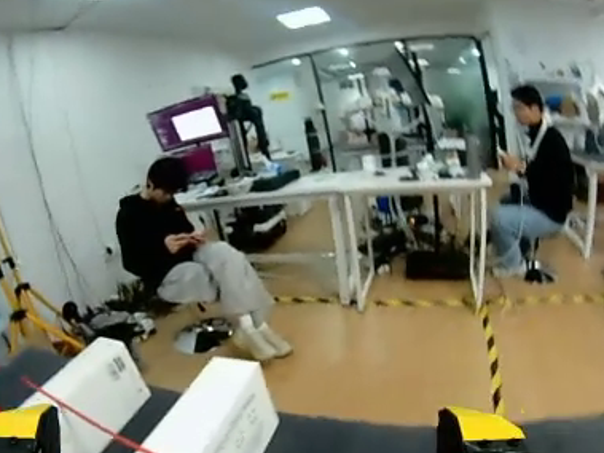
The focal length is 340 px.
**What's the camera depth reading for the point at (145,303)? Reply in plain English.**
It's roughly 2.47 m from the lens.

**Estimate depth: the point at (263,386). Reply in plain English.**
It's roughly 0.34 m from the lens.

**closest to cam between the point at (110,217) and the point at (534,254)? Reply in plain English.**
That's the point at (534,254).

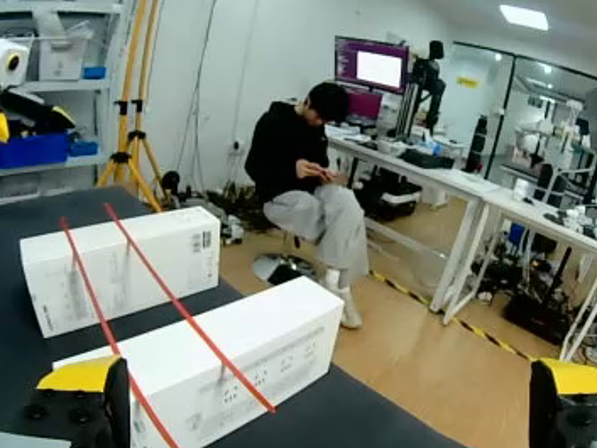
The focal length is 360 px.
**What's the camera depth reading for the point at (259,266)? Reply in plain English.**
It's roughly 2.14 m from the lens.

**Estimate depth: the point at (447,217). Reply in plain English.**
It's roughly 3.61 m from the lens.

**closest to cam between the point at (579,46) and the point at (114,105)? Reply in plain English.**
That's the point at (114,105).

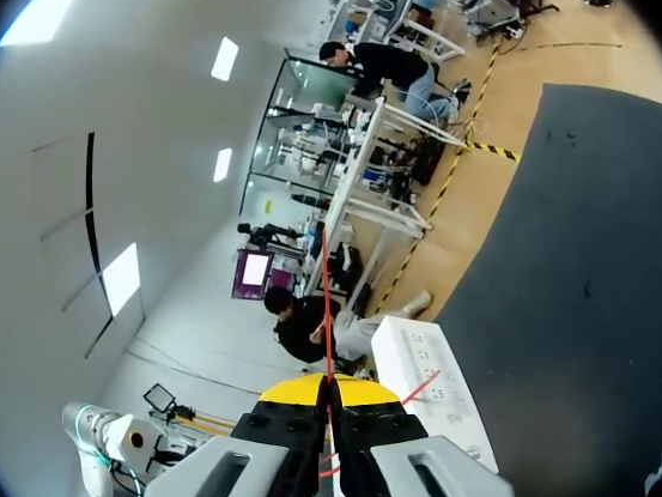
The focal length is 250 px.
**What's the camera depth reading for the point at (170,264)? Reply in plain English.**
It's roughly 3.26 m from the lens.

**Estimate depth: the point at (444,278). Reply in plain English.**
It's roughly 1.56 m from the lens.

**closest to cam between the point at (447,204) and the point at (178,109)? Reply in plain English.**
That's the point at (447,204).

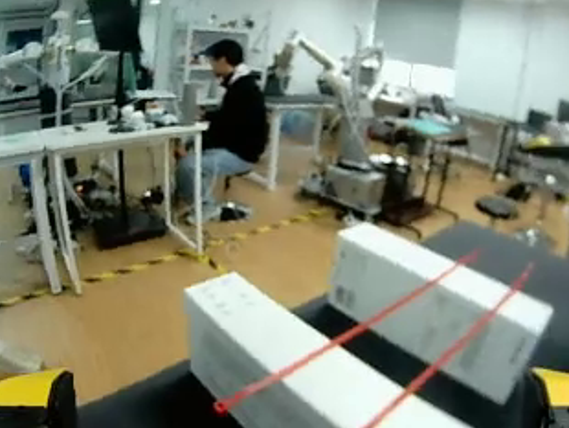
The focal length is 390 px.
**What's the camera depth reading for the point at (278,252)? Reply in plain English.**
It's roughly 2.32 m from the lens.

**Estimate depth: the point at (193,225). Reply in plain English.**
It's roughly 2.55 m from the lens.

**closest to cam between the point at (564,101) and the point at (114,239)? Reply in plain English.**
That's the point at (114,239).

